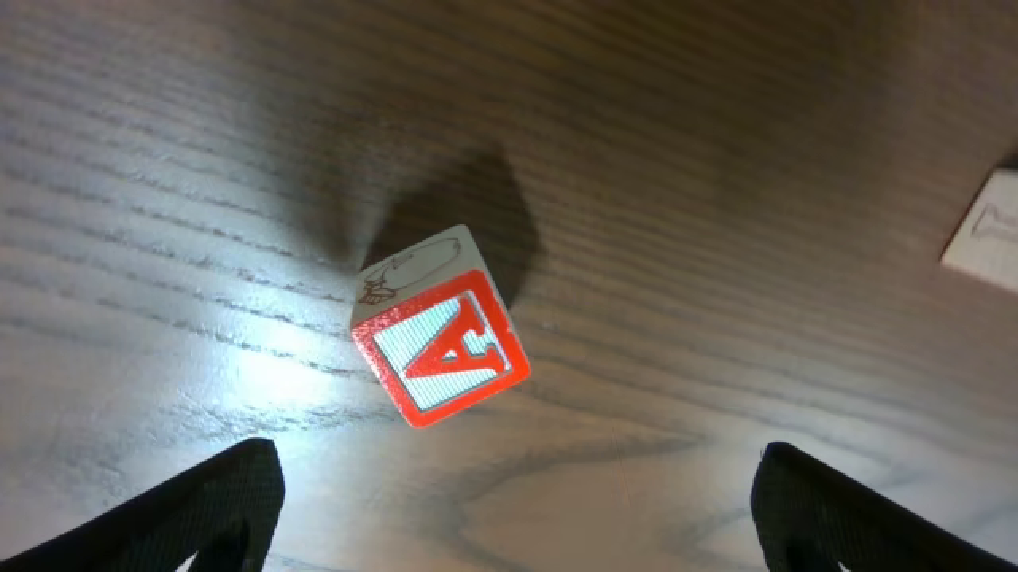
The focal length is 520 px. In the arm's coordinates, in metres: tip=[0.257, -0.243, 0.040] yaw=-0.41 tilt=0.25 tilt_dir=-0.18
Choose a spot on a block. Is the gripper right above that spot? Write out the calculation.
Block: pixel (436, 340)
Where the gripper would land: (484, 399)
Offset right in the picture ≈ -0.010 m
Offset up in the picture ≈ 0.016 m
Picture right, in the arm's axes = (cos(yaw), sin(yaw)) = (cos(-0.41), sin(-0.41)) = (0.917, -0.399)
Picture up, in the arm's axes = (-sin(yaw), cos(yaw)) = (0.399, 0.917)
Move = offset right · picture right + offset up · picture up = -0.010 · (0.917, -0.399) + 0.016 · (0.399, 0.917) = (-0.003, 0.019) m
Goal = tip + move = (0.257, -0.243) + (-0.003, 0.019) = (0.254, -0.224) m
Distance to move = √((-0.003)² + 0.019²) = 0.019 m
Lined up (within 0.02 m)? 0.019 < 0.02, so yes
